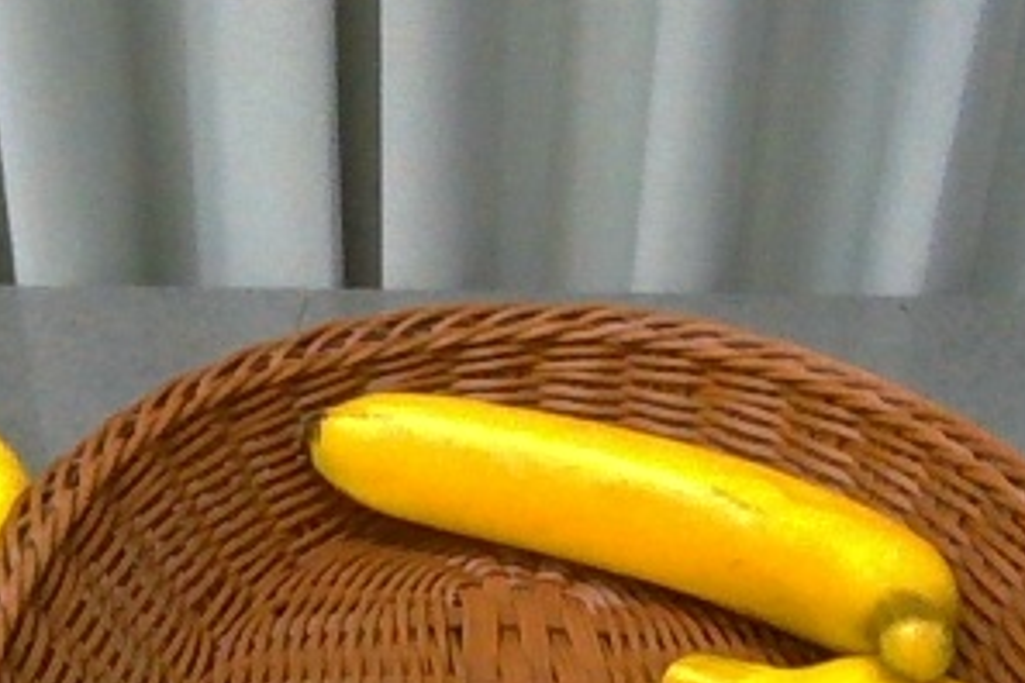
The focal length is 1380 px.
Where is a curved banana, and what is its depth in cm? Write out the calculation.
Location: (709, 522)
Edge pixels: (328, 410), (956, 609)
Span in pixels = √((956 - 328)² + (609 - 410)²) = 659 px
True span ≈ 17.9 cm
Depth = focal length · true span / span in pixels = 1380 · 17.9 / 659 = 37.5 cm
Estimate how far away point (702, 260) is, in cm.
65.7
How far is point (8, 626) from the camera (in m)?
0.293
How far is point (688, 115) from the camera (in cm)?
61.9
